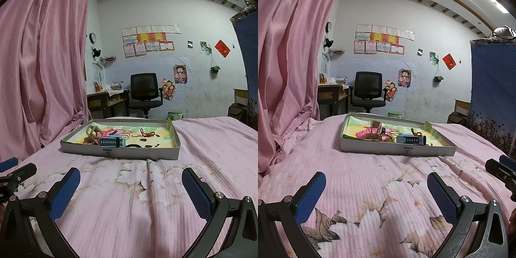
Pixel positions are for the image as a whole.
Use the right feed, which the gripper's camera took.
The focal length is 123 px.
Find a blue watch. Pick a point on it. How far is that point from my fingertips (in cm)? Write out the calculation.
Where the fingertips would meet: pixel (376, 170), depth ≈ 13.1 cm
Blue watch: pixel (411, 139), depth ≈ 30.0 cm
Ahead = object depth − fingertip depth = 30.0 − 13.1 = 16.9 cm
Right of the fingertips ≈ 8.7 cm
Down from the fingertips ≈ -3.2 cm
Distance = √(ahead² + right² + down²) = √(16.9² + 8.7² + (-3.2)²) = 19.3 cm
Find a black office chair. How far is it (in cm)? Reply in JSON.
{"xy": [368, 89], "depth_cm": 192.2}
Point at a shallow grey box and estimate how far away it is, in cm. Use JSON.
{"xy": [398, 151], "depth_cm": 29.8}
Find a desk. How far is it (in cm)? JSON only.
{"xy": [331, 93], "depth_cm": 100.0}
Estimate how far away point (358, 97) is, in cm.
198.7
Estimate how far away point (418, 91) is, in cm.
224.2
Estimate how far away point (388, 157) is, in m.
0.276
